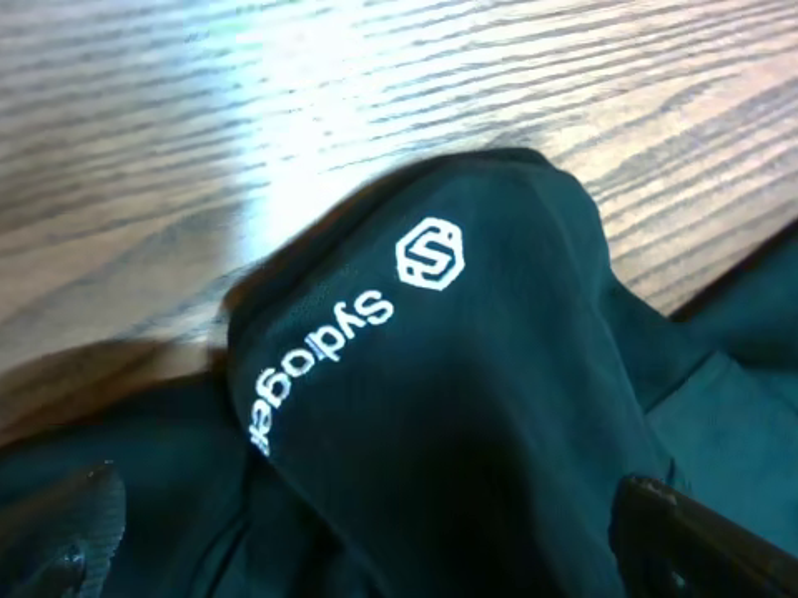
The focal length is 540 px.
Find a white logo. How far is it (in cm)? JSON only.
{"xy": [428, 251], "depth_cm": 13.7}
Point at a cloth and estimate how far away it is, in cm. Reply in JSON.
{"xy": [371, 540], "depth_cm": 14.1}
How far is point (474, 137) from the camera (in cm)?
16.8
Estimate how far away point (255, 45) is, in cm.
14.4
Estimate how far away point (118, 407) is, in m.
0.155
